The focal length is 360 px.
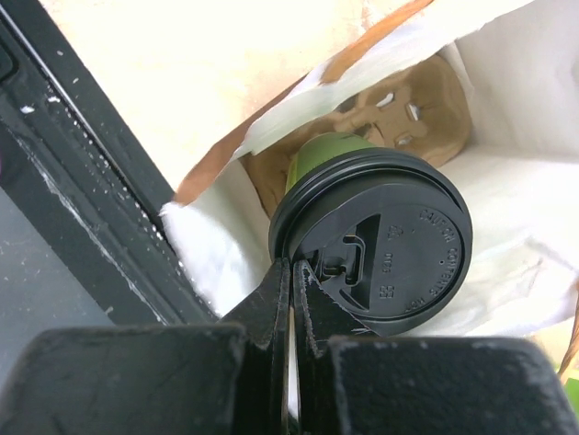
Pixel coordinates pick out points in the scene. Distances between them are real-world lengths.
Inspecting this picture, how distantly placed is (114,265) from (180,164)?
139 millimetres

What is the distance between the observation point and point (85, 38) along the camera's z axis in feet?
1.17

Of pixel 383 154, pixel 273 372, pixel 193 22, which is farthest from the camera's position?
pixel 193 22

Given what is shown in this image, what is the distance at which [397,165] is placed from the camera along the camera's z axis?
139mm

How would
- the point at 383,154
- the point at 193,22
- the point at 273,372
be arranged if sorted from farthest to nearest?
the point at 193,22 > the point at 383,154 > the point at 273,372

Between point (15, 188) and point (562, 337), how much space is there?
663 mm

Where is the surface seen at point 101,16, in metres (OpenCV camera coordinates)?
(-0.182, -0.195, 0.352)

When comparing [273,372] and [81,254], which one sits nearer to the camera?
[273,372]

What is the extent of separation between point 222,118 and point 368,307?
28.5cm

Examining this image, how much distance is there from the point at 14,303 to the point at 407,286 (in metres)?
0.46

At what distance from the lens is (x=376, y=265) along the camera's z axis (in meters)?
0.14

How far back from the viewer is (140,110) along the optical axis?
0.38 meters

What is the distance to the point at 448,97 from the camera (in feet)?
1.23

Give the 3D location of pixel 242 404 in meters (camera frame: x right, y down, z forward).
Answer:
(-0.005, 0.021, 0.041)

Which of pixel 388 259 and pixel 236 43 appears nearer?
pixel 388 259

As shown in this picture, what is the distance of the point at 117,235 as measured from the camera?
40.2cm

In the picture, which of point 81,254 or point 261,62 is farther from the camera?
point 81,254

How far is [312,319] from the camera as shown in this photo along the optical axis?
0.08 m

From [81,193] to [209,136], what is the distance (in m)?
0.15

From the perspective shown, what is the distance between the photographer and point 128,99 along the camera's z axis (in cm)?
37.2

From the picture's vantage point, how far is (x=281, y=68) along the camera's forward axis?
0.37 m

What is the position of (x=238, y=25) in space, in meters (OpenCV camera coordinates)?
(-0.050, -0.188, 0.355)

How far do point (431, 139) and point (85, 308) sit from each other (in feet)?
1.43
